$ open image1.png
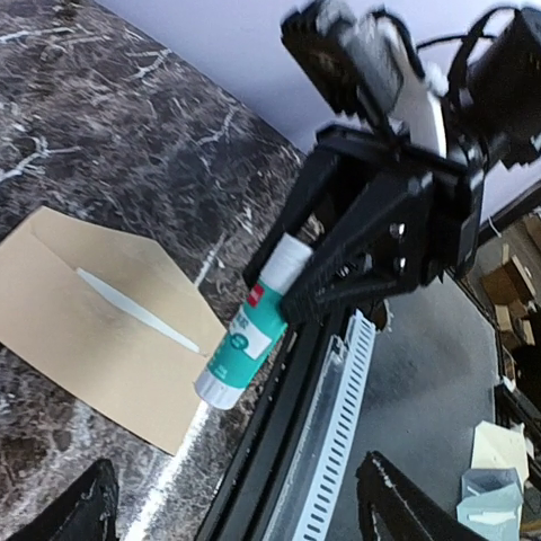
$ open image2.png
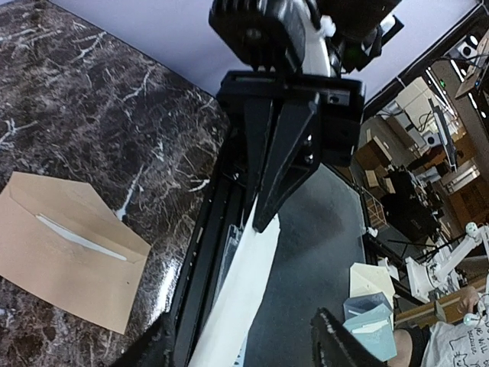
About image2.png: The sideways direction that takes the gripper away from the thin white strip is right.
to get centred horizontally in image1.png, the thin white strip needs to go right.
